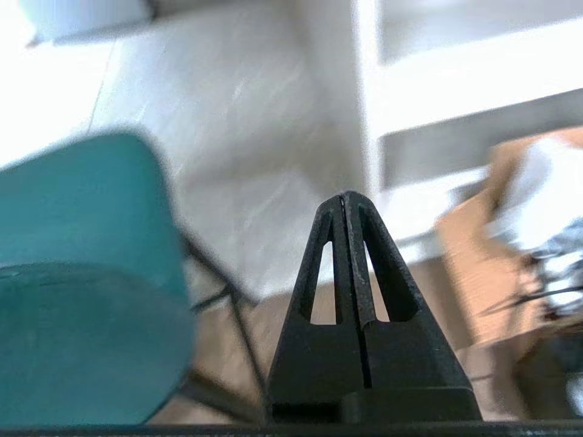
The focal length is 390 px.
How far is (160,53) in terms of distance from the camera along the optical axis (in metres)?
1.94

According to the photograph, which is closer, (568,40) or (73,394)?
(73,394)

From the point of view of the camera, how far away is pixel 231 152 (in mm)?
1411

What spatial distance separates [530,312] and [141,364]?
0.65 m

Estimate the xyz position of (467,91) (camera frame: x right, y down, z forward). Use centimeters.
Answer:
(31.2, -22.5, 67.5)

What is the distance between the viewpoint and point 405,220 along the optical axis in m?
0.94

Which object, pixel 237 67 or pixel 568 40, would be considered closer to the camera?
pixel 568 40

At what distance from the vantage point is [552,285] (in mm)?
670

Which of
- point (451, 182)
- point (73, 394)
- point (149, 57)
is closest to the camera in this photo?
point (73, 394)

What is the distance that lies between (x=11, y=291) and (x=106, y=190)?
0.958 ft

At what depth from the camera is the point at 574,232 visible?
2.183 ft

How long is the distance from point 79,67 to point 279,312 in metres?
1.76

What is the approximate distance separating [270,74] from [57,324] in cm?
157.2

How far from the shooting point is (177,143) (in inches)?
59.10

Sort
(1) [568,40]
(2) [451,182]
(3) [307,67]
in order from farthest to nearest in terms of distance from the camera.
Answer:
(3) [307,67]
(2) [451,182]
(1) [568,40]

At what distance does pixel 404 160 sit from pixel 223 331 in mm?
659

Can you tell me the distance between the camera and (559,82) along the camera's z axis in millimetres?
643

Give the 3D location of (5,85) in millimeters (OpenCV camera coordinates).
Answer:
(-1451, -674, 2061)

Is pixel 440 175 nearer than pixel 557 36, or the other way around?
pixel 557 36

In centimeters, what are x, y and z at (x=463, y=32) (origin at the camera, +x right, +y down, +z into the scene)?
(35.2, -38.1, 78.1)

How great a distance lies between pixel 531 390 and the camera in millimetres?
700

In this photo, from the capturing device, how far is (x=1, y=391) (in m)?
0.23

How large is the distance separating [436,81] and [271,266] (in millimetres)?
631
